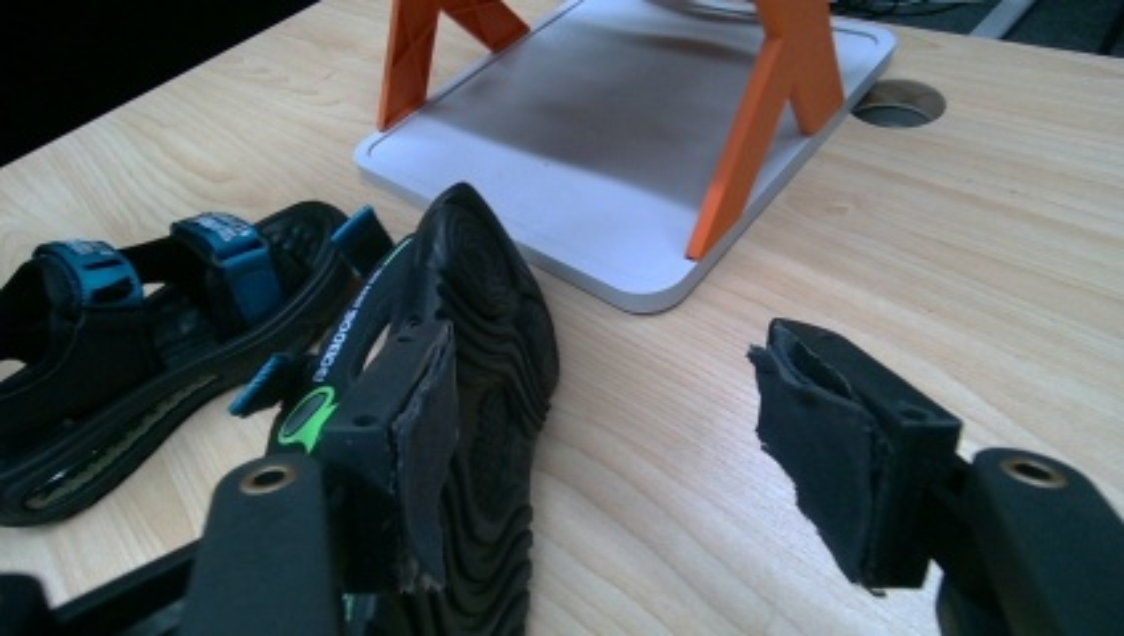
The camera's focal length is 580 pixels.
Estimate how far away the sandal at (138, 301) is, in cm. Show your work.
True span ≈ 7.9 cm
Endpoints: (95, 242), (209, 398)
Apparent span = √((209 - 95)² + (398 - 242)²) = 193 px
Depth = focal length · true span / apparent span = 580 · 7.9 / 193 = 23.7 cm
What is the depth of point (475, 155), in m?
0.34
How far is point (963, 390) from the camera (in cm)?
20.9
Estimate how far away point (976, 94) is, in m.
0.31
